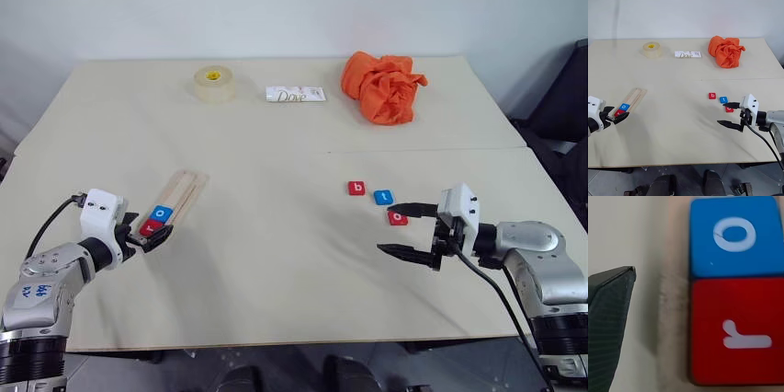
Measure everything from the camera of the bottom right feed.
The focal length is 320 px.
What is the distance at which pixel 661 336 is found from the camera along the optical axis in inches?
3.97

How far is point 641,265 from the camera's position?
0.409ft

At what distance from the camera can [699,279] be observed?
0.322 feet

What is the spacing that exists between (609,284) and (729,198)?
53mm

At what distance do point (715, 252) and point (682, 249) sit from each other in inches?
0.57

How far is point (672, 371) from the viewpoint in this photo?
0.315 feet

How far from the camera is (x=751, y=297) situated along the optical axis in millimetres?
94

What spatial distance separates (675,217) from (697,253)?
0.88 inches

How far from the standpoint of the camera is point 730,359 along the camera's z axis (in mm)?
88

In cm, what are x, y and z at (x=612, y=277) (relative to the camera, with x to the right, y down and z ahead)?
(-1.9, -0.4, 8.6)

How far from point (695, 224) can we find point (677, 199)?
1.9cm

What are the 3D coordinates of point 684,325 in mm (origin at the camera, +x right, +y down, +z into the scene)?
(0, 10, 101)

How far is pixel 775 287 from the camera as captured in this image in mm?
94

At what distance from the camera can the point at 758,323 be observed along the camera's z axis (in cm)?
9.1

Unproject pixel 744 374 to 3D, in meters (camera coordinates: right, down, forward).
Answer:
(0.016, 0.022, 0.087)

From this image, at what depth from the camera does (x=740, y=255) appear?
3.89 inches

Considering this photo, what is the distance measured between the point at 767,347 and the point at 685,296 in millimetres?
31
